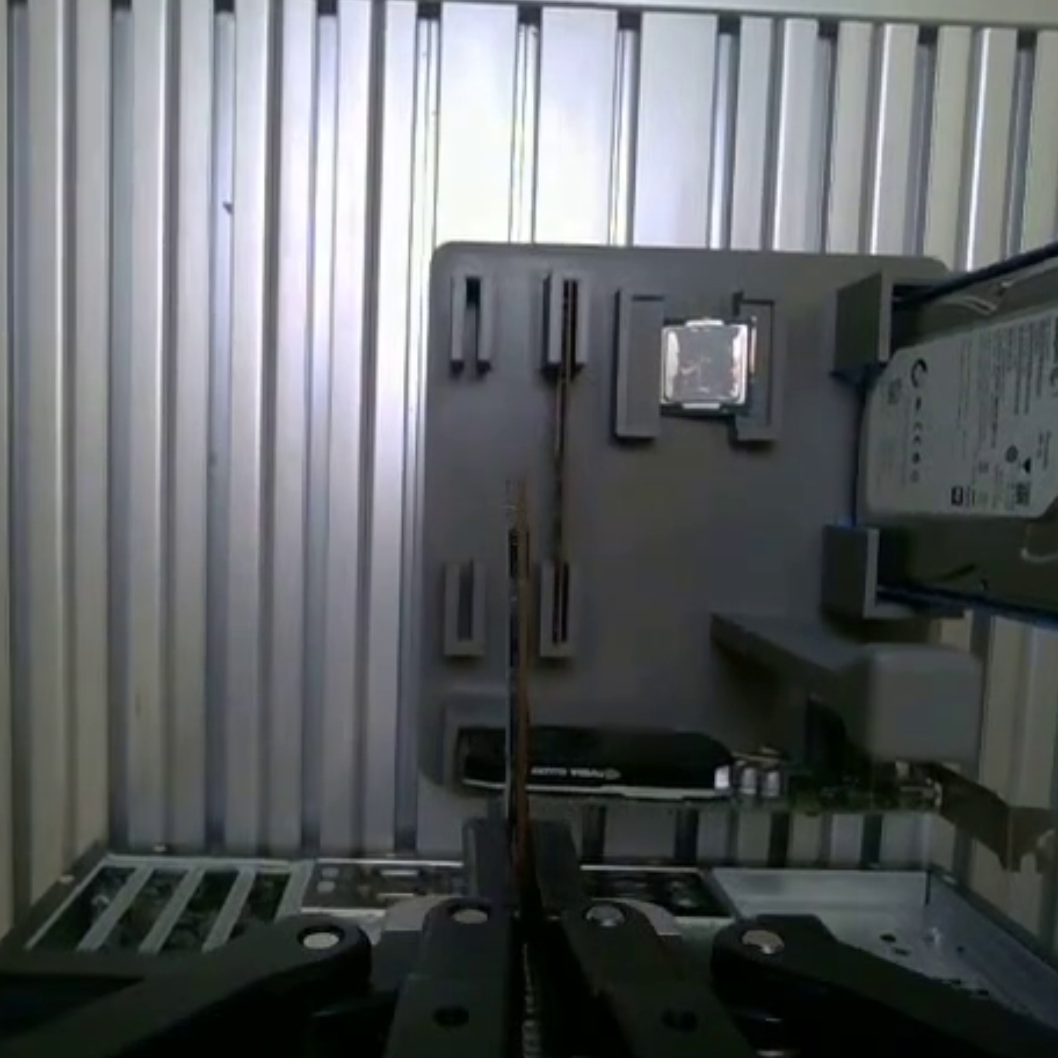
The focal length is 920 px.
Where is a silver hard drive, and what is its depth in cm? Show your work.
Location: (1019, 428)
Edges: (1024, 270), (1024, 609)
Span in the image = 609 − 270 = 339 px
Real span ≈ 9.8 cm
Depth = focal length × real span / span in the image = 920 × 9.8 / 339 = 26.6 cm
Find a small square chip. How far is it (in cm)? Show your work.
Location: (708, 365)
Edges: (706, 412), (709, 319)
Span in the image = √((709 − 706)² + (412 − 319)²) = 93 px
Real span ≈ 3.5 cm
Depth = focal length × real span / span in the image = 920 × 3.5 / 93 = 34.6 cm
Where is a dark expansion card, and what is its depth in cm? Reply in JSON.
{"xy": [613, 762], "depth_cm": 30.0}
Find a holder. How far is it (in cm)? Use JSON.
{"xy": [639, 581], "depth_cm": 36.4}
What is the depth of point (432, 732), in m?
0.370
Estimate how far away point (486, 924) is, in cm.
11.0
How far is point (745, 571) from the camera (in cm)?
36.5
